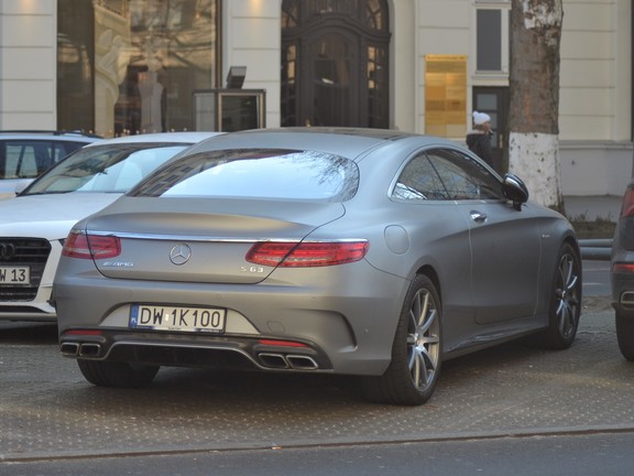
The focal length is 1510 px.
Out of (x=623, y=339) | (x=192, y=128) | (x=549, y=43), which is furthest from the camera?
(x=192, y=128)

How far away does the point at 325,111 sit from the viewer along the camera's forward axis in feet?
94.1

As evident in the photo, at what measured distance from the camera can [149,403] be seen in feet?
25.7

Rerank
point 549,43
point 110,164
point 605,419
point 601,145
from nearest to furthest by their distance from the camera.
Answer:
point 605,419, point 110,164, point 549,43, point 601,145

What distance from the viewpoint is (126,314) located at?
733 cm

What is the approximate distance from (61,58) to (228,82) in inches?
142

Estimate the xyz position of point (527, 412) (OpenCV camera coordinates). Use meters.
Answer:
(1.07, 0.88, 7.65)

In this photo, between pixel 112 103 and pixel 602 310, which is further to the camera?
pixel 112 103

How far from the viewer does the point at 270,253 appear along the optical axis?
7.15m

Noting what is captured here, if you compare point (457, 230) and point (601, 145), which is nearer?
point (457, 230)

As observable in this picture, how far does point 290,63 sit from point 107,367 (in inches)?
814

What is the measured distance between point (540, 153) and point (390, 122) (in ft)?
36.3

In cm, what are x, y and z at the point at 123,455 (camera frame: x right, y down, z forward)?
(-84, 95, 657)

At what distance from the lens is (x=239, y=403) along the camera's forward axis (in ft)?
25.7

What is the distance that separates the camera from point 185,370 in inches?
354

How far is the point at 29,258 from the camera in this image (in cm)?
998

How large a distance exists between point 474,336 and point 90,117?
1877 centimetres

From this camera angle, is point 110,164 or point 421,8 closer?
point 110,164

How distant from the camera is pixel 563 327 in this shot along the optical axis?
9823mm

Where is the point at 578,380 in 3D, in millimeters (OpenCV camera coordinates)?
(1498, 817, 8651)

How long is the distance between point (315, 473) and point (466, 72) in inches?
898

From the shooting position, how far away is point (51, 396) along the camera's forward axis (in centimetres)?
804

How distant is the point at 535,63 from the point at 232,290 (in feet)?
35.4
